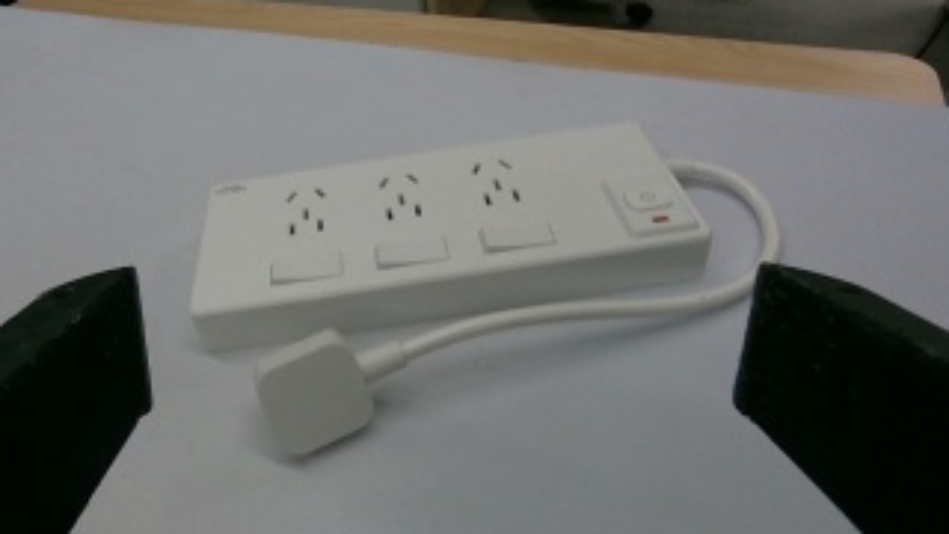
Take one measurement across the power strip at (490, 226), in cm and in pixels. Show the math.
Real size ≈ 20.8 cm
Endpoints: (197, 271), (687, 197)
Size in the image = sqrt((687 - 197)^2 + (271 - 197)^2) = 496 px
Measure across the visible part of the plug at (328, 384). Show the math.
Real size ≈ 5.2 cm
Endpoints: (265, 416), (400, 349)
Size in the image = sqrt((400 - 265)^2 + (416 - 349)^2) = 151 px
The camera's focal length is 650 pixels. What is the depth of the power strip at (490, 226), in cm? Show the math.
Depth = focal length * real size / size in the image = 650 * 20.8 / 496 = 27.3 cm
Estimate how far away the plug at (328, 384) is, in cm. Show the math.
Depth = focal length * real size / size in the image = 650 * 5.2 / 151 = 22.4 cm
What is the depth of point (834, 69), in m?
0.403
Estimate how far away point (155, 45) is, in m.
0.504
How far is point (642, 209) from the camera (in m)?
0.266
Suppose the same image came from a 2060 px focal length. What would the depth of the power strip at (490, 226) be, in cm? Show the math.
Depth = focal length * real size / size in the image = 2060 * 20.8 / 496 = 86.4 cm
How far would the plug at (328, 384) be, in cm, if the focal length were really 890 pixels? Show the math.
Depth = focal length * real size / size in the image = 890 * 5.2 / 151 = 30.6 cm
